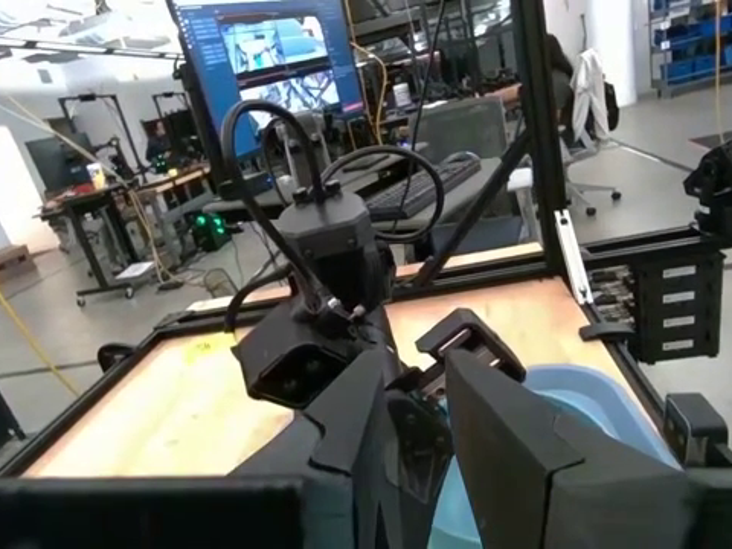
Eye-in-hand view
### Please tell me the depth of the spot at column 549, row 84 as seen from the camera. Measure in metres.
0.702 m or so.

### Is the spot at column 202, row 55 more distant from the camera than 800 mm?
Yes.

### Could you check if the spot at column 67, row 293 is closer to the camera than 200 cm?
No.

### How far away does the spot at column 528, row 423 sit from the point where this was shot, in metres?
Roughly 0.070 m from the viewpoint.

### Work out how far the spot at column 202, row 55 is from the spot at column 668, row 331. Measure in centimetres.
Roughly 119.6 cm.

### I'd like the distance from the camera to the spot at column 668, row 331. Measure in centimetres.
About 79.5 cm.

